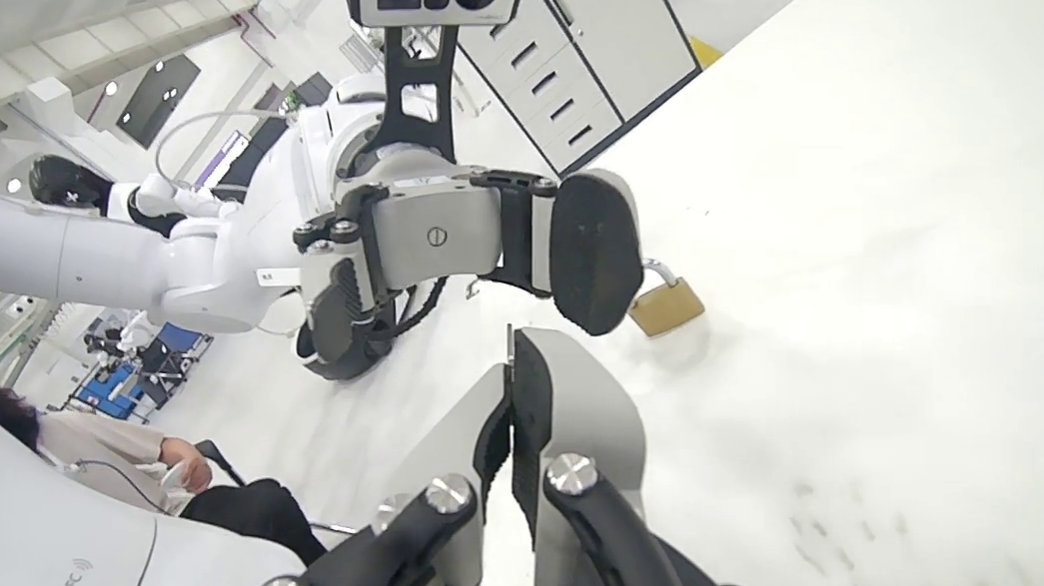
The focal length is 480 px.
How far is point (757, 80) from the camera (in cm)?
43.5
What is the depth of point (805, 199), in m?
0.319
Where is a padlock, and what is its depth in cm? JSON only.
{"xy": [667, 306], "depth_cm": 32.8}
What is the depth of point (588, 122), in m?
2.211
